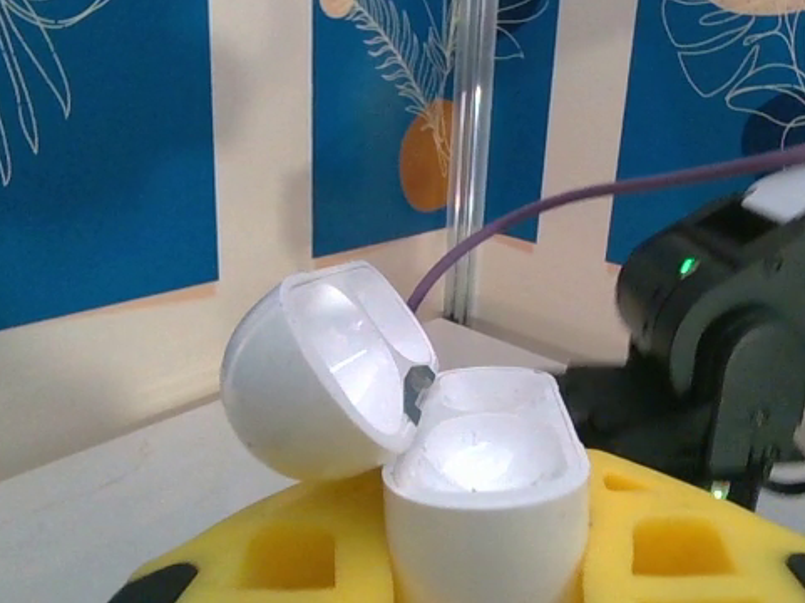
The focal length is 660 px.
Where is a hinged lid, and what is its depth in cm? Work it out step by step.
Position in the image: (330, 369)
Endpoints: (267, 296), (389, 459)
Apparent size = sqrt((389 - 267)**2 + (459 - 296)**2) = 204 px
Actual size ~ 2.1 cm
Depth = focal length * actual size / apparent size = 660 * 2.1 / 204 = 6.8 cm
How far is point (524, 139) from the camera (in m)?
0.932
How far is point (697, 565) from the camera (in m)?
0.068
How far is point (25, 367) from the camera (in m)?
0.574
